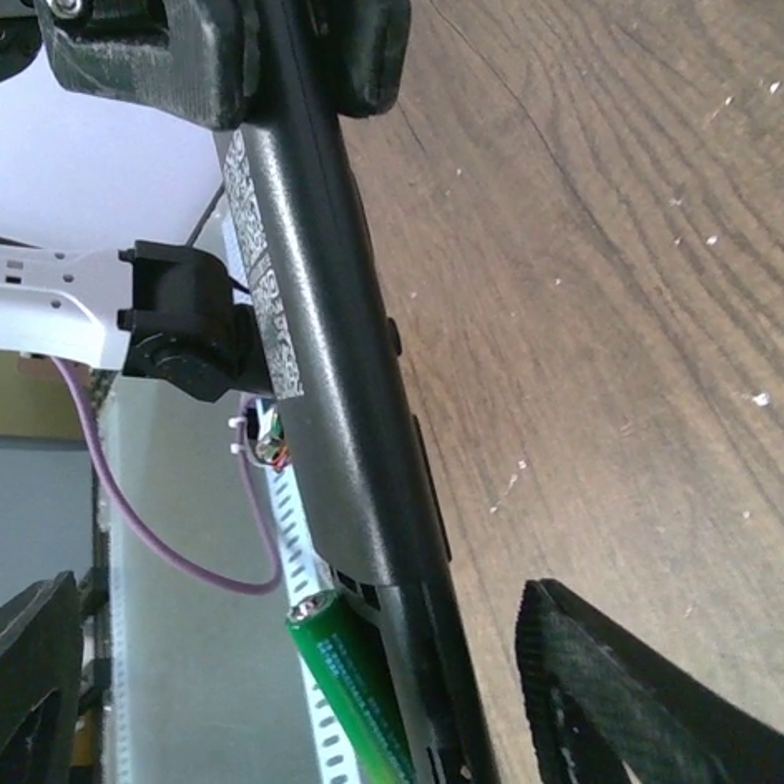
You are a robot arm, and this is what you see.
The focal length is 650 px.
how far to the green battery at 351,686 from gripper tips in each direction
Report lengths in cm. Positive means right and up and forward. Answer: 0.4, -1.3, -0.1
